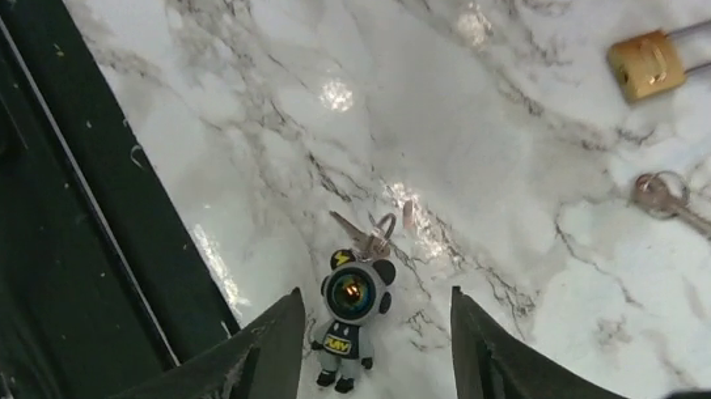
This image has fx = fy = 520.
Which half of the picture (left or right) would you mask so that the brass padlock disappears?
right
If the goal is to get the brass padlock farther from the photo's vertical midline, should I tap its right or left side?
left
